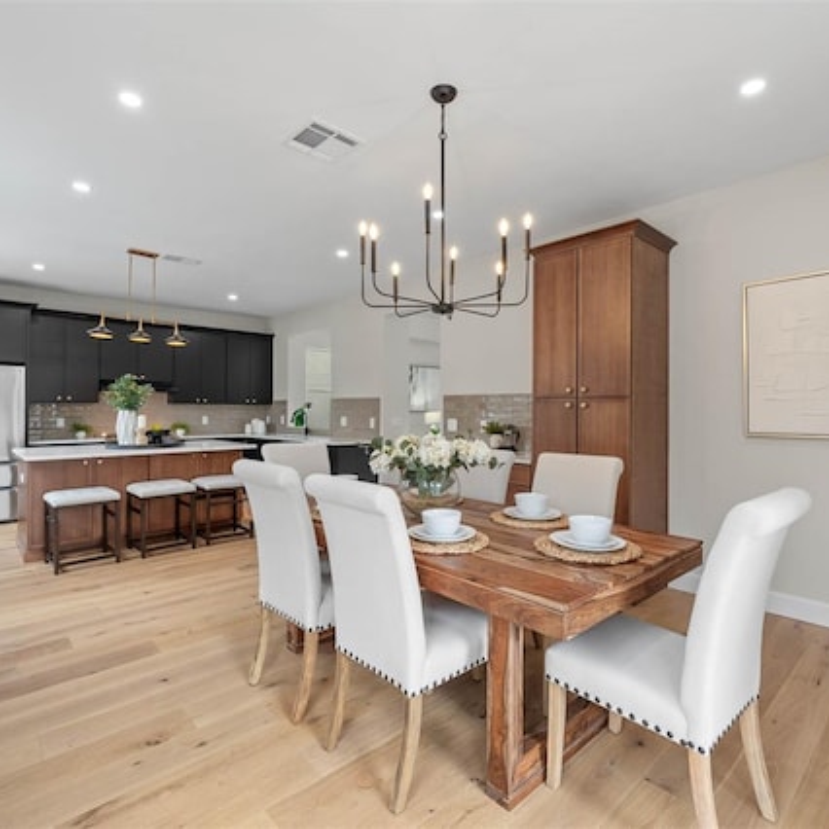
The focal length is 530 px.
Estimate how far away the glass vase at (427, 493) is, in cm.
233.2
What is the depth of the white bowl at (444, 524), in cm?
202.0
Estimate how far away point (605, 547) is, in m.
1.922
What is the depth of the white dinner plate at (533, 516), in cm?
242.6
